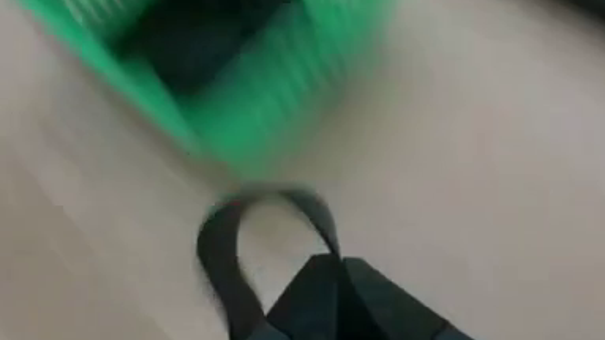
**Is the distance from the camera to the point at (343, 302) greater than the distance to the point at (446, 38)?**
no

**Depth estimate for the green basket at (245, 52), please. Reply in plain English.**
It's roughly 209 mm from the lens.

**What's the z-distance of the point at (105, 179) from the camera? Reply in plain English.**
I'd estimate 205 mm.

**What's the distance from my viewpoint to the point at (263, 188)? Reply in plain English.**
Somewhere near 195 mm.

**If I'm looking through this camera, how far away is the point at (97, 236)? Reply in plain English.**
Close to 195 mm.

**Tell me the distance from the viewpoint to the point at (507, 323). Reply in plain English.**
165 mm or so.

**Estimate how far from the lens the point at (599, 209) is. Reply in plain English.**
Depth: 175 mm.

**How far is the point at (446, 38) from the point at (105, 179)? Reply in plain English.**
I'd say 150 mm.

